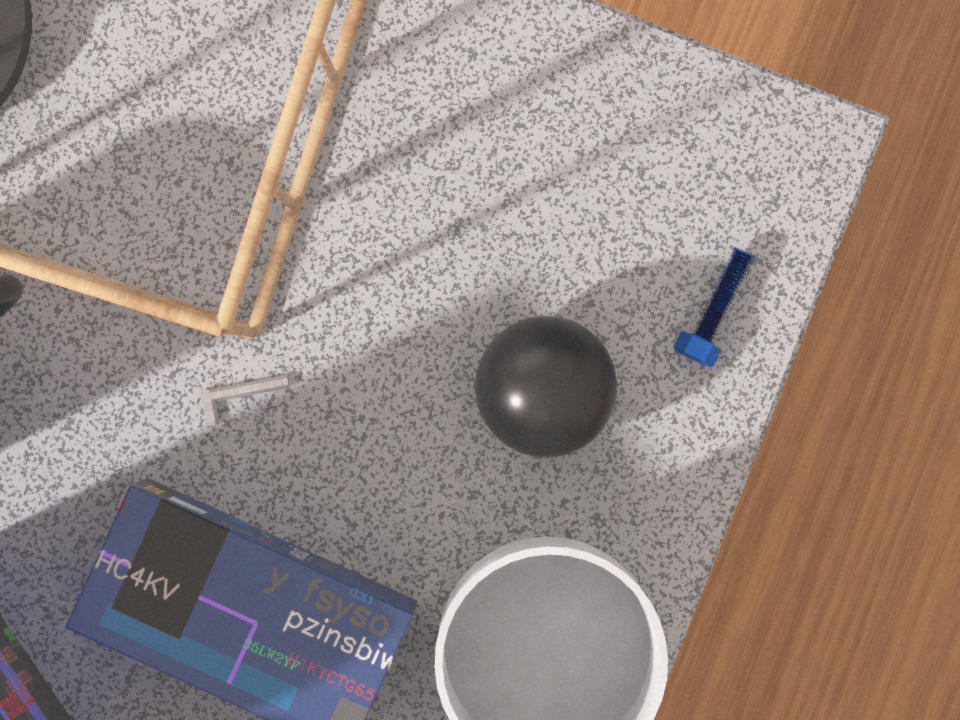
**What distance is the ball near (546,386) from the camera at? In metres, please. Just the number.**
1.43

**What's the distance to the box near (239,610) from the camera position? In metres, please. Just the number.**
1.41

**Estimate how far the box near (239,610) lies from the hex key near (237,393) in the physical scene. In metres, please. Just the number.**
0.11

